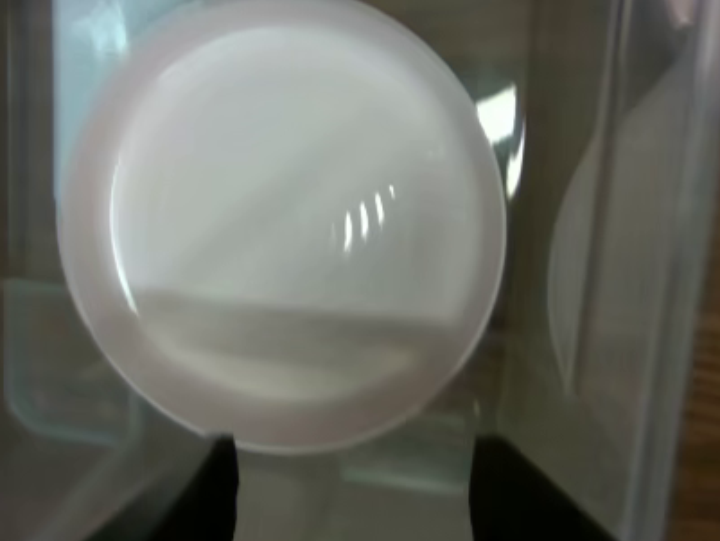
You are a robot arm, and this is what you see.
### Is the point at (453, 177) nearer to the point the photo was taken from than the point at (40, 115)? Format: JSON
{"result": true}

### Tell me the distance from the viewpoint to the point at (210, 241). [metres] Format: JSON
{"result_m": 0.256}

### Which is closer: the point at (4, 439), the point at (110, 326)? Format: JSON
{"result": "point at (110, 326)"}

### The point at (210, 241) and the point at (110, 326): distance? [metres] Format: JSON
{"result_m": 0.060}

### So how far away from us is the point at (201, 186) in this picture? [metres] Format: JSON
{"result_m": 0.253}

